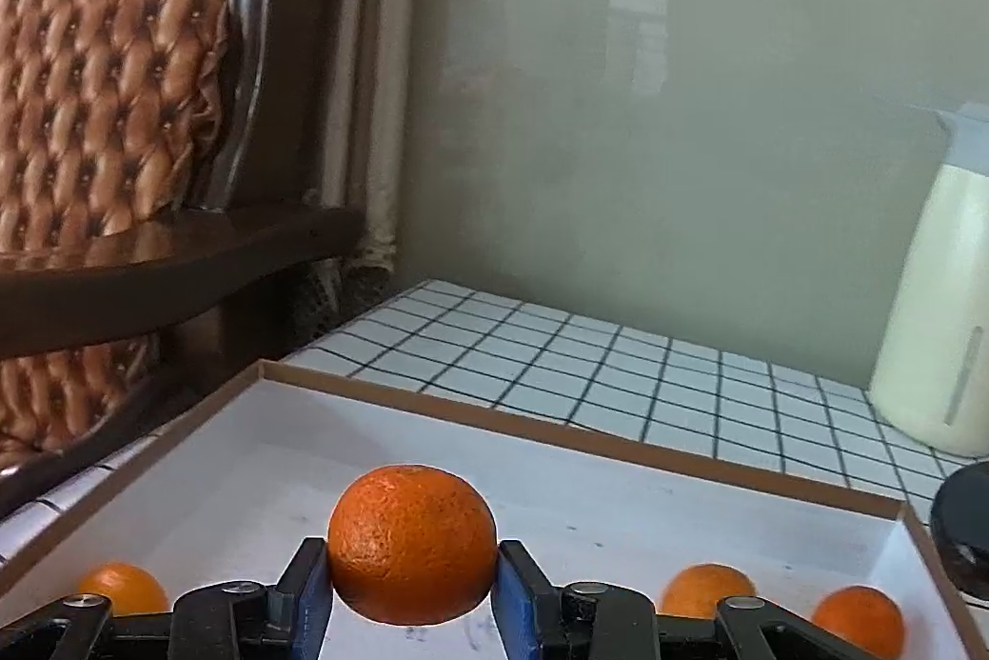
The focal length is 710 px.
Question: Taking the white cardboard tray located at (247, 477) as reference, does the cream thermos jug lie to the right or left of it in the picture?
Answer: right

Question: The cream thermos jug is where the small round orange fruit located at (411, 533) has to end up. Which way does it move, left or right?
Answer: right

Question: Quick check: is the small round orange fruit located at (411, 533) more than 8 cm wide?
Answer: no

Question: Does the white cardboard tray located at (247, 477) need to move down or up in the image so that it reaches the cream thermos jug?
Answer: up

